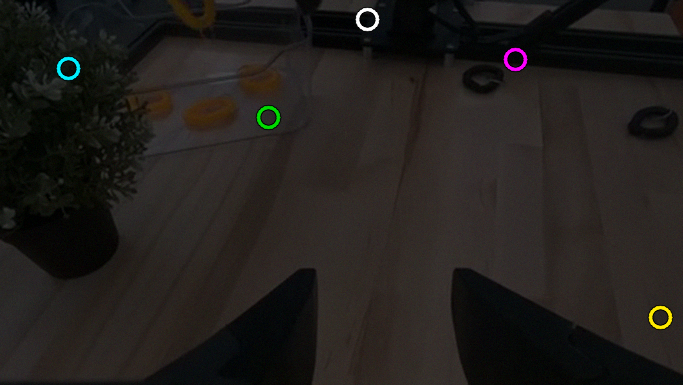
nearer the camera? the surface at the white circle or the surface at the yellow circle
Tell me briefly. It's the surface at the yellow circle.
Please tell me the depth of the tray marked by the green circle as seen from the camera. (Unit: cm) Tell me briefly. Somewhere near 54.4 centimeters.
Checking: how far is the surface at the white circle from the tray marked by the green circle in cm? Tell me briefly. Looks like 23.6 centimeters.
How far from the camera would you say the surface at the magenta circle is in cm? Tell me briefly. Its depth is about 60.5 centimeters.
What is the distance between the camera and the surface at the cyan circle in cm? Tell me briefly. Maybe 30.4 centimeters.
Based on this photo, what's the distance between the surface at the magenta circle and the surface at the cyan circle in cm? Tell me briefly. Roughly 50.9 centimeters in a straight line.
